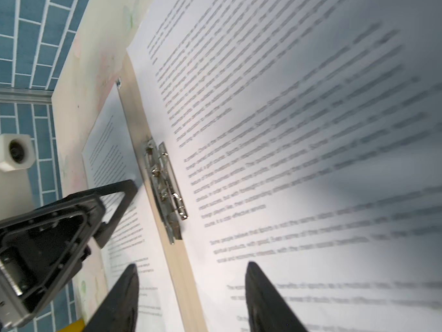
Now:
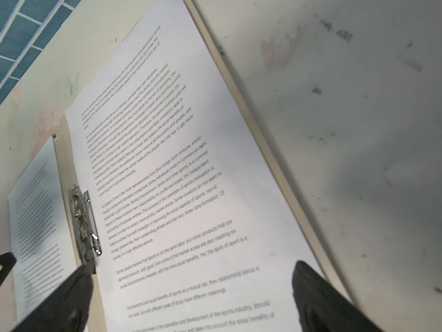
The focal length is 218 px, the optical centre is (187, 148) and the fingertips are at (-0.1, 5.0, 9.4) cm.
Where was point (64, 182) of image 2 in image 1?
[135, 134]
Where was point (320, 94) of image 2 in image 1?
out of view
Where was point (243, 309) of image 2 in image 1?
out of view
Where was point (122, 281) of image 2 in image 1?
[219, 254]
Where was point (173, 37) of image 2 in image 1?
out of view
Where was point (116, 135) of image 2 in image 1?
[198, 63]
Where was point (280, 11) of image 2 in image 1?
out of view
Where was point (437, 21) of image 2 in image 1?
out of view
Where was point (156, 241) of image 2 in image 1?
[272, 208]
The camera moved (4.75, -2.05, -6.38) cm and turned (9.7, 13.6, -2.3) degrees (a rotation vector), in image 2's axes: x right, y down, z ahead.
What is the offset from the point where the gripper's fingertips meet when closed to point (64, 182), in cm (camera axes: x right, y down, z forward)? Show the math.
In image 1: (135, 134)
Lens distortion: small, but non-square pixels can throw off triangulation
Estimated depth ≈ 30.2 cm
Right of the camera ≈ -17.1 cm
Down from the camera ≈ 4.5 cm
From the fingertips = (right, down, depth) - fingertips = (-17.1, 4.5, 30.2) - (-0.1, 5.0, 9.4) = (-17.0, -0.5, 20.8) cm
Would closing now pinch that exact spot? no
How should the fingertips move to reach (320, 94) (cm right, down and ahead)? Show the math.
In image 1: out of view, so can't triangulate
Estimated depth ≈ 13.2 cm
Right of the camera ≈ 8.0 cm
Down from the camera ≈ -3.1 cm
From the fingertips = (right, down, depth) - fingertips = (8.0, -3.1, 13.2) - (-0.1, 5.0, 9.4) = (8.1, -8.1, 3.8) cm
Would closing now pinch that exact spot? no
